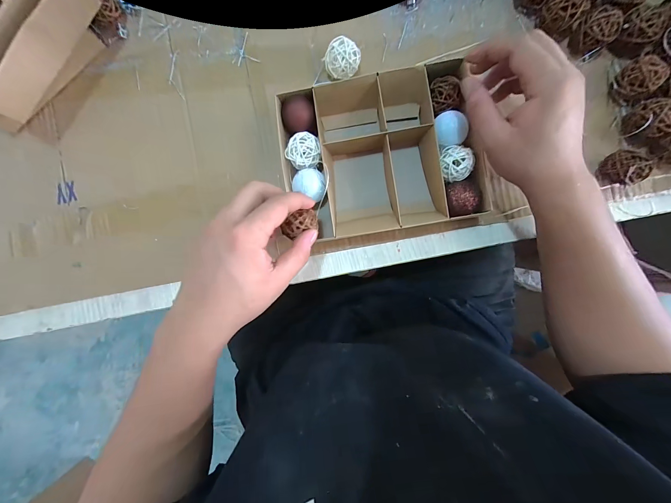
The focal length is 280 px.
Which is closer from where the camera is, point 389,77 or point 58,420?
point 389,77

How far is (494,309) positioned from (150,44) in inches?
23.34

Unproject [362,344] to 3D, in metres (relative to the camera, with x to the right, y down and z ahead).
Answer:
(0.030, 0.104, 0.316)

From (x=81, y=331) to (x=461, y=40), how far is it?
1484 millimetres

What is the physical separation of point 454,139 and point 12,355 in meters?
1.754

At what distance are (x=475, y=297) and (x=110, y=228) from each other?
50.6 centimetres

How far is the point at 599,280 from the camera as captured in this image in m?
0.267

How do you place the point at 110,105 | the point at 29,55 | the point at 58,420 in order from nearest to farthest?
1. the point at 29,55
2. the point at 110,105
3. the point at 58,420

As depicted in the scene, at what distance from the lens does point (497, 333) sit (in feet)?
1.391

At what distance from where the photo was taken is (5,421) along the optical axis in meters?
1.163

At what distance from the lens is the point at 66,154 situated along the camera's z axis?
14.25 inches

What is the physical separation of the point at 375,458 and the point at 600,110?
427mm

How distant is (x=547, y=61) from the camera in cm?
21.7

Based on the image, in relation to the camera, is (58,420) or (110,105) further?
(58,420)

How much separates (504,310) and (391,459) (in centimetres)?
34.1

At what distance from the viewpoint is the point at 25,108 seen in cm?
31.1

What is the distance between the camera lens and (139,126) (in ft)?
1.168

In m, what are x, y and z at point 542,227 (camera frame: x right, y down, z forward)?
(0.208, -0.024, 0.285)

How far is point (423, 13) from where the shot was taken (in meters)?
0.331

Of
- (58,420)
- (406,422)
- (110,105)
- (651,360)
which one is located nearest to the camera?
(406,422)

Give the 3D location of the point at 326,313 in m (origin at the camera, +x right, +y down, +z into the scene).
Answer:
(-0.013, 0.088, 0.408)

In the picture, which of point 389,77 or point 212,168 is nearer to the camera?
point 389,77

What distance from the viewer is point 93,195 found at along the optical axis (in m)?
0.362
